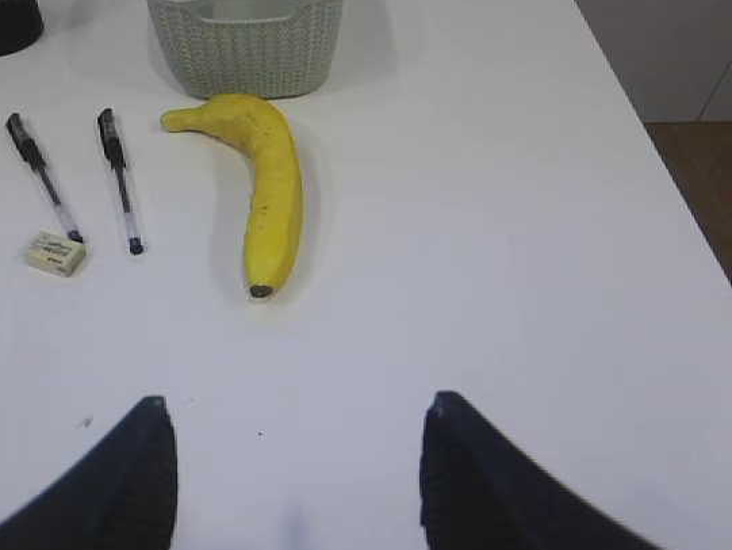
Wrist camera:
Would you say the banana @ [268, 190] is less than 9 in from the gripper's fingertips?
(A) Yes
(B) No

(B)

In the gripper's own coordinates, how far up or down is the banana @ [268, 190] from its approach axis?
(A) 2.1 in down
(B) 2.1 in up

(A)

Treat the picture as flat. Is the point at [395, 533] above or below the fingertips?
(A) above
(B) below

(B)

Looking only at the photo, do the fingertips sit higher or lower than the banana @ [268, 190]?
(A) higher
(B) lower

(B)

